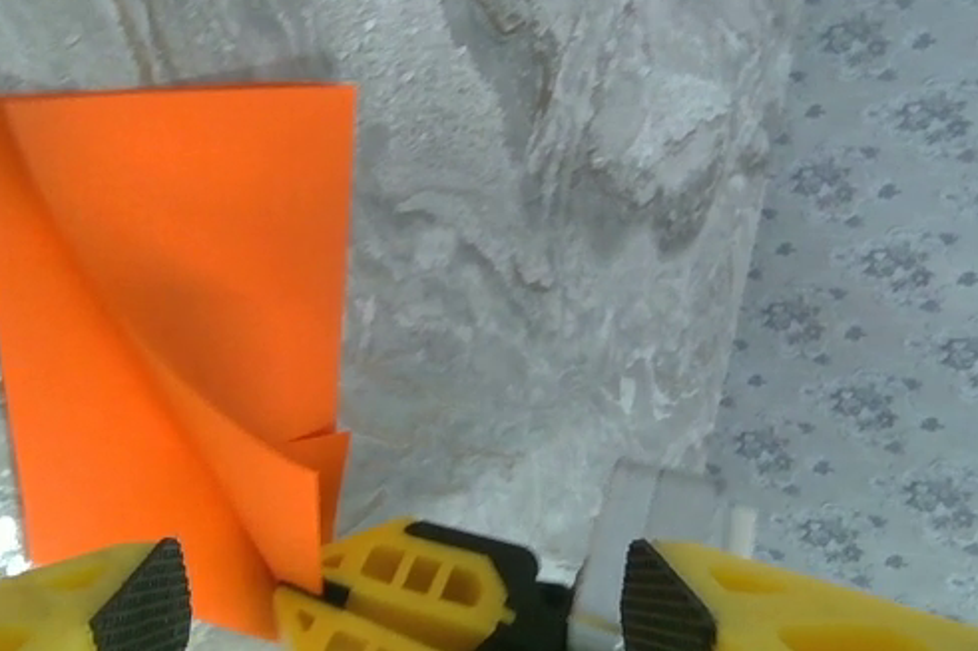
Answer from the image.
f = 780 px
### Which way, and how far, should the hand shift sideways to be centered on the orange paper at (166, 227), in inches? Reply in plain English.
To be in line with the orange paper at (166, 227), the fingertips should slide 2.1 inches left.

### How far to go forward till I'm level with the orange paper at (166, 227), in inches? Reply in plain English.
The forward distance from the fingertips along the tool axis to the orange paper at (166, 227) is 3.7 inches.

